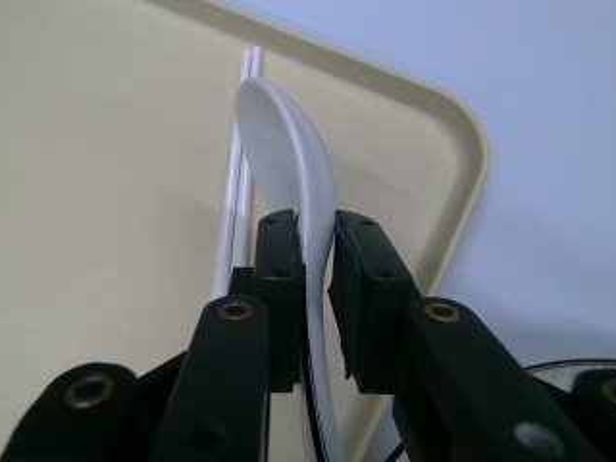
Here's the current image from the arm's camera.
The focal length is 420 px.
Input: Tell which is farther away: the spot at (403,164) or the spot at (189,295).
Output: spot at (403,164)
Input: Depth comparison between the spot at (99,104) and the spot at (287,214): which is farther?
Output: spot at (99,104)
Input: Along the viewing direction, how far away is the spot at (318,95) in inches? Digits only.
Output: 10.6
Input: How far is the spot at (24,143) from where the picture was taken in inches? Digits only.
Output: 9.8
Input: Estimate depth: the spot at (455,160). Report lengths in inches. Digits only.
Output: 10.2
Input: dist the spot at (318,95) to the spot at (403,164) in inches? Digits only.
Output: 2.8
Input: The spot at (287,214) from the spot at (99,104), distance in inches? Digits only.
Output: 8.2
